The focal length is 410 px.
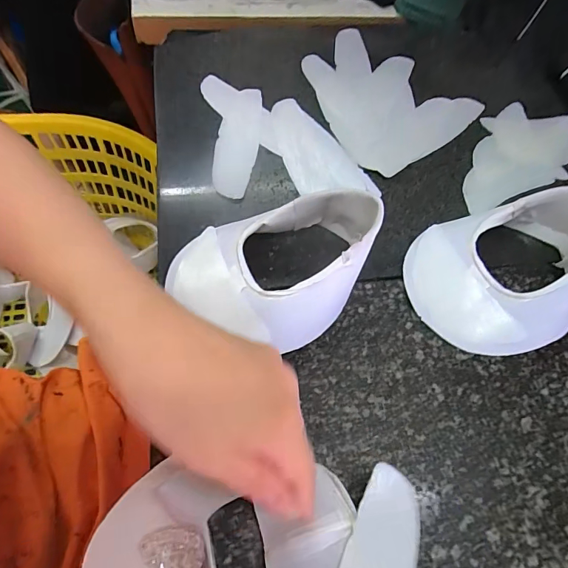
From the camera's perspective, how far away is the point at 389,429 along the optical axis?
29.3 centimetres

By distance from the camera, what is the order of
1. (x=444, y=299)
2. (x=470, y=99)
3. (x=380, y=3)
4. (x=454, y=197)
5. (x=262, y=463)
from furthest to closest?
(x=380, y=3) > (x=470, y=99) > (x=454, y=197) > (x=444, y=299) > (x=262, y=463)

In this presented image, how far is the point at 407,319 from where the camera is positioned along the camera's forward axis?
333 mm

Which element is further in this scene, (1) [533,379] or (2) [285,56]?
(2) [285,56]

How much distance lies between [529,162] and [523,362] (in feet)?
0.707

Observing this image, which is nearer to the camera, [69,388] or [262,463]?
[262,463]

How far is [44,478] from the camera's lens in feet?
1.186

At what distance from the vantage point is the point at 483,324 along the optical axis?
32.5cm

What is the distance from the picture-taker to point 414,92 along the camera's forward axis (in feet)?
1.489

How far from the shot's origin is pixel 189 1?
1.766 ft

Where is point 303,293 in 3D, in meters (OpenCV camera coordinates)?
(0.014, 0.007, 0.295)

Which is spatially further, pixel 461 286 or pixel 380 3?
pixel 380 3

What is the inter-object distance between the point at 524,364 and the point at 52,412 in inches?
16.55

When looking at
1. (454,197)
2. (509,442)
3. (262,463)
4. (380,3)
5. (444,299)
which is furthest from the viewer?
(380,3)

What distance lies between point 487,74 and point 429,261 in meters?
0.285

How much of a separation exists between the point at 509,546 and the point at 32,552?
353mm

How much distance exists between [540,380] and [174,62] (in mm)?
476

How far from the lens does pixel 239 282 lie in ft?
1.025

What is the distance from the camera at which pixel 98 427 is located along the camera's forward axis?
0.394 metres

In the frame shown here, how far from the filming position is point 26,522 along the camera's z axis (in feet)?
1.098

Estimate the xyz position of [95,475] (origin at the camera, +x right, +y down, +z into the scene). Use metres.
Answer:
(-0.171, 0.173, 0.375)

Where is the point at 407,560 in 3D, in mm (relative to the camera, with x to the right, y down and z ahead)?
(68, 153, 228)

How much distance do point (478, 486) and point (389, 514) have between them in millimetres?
84
